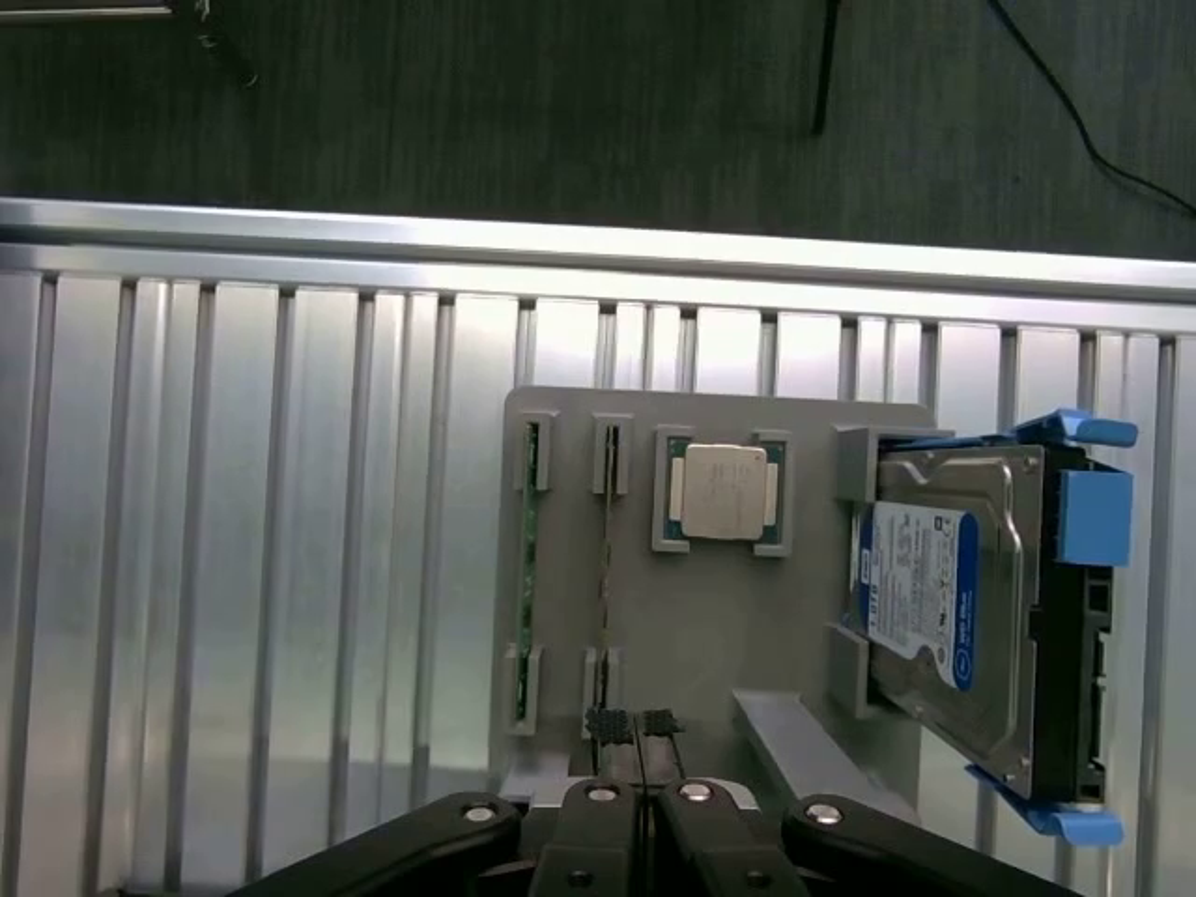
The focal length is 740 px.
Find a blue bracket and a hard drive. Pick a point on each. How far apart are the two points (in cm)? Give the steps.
Blue bracket: pixel (1081, 826), depth ≈ 19.5 cm
Hard drive: pixel (985, 649), depth ≈ 22.8 cm
Offset in the image plane ≈ 4.0 cm
Depth offset = 22.8 - 19.5 = 3.3 cm
Distance = √(offset in the image plane² + depth offset²) = √(4.0² + 3.3²) = 5.2 cm
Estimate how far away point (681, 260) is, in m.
0.362
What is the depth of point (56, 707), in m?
0.355
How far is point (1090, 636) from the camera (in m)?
0.206
